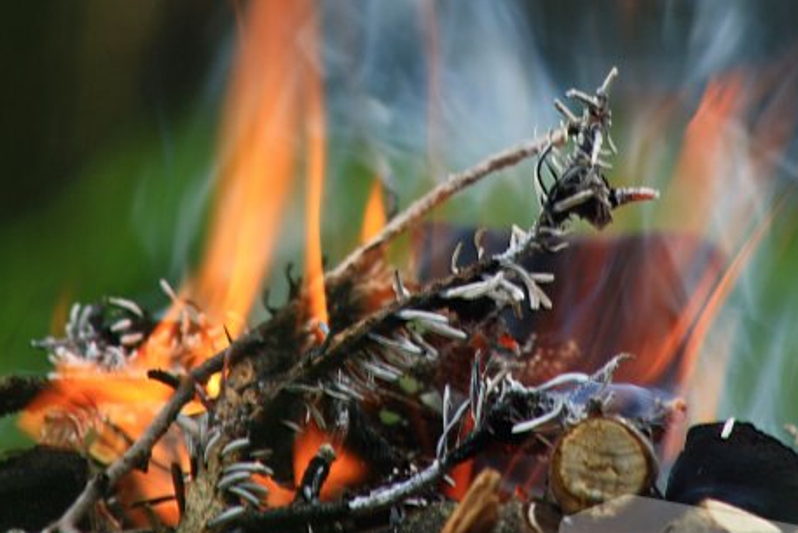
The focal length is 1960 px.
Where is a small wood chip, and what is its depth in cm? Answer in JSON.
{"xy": [599, 463], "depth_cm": 46.9}
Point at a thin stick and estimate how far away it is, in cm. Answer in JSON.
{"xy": [255, 339], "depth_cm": 51.7}
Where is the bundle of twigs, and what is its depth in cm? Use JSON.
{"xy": [367, 369], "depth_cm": 51.1}
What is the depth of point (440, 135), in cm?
59.3
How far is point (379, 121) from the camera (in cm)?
59.6
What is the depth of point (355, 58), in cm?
60.1
